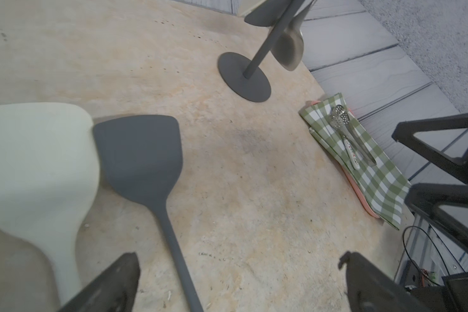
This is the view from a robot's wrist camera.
Input: Looking down the gripper's axis, how far ahead of the tips is the spatula near <138, 142> (metres)?
Output: 0.150
Input: Looking down the gripper's axis, how far ahead of the tips is the metal spoon near <292, 43> (metres)?
Output: 0.392
Input: Where does the spatula near <138, 142> sit laterally compared with the fingertips (metres)? Positive means right.
Output: -0.110
Input: Exercise: find the lateral displacement from the fingertips to the metal spoon near <292, 43>. (Unit: metres) Count right as positive.
Output: 0.113
Input: Am I supposed to move up or down in my camera frame to point at the metal spoon near <292, 43>?
Output: up
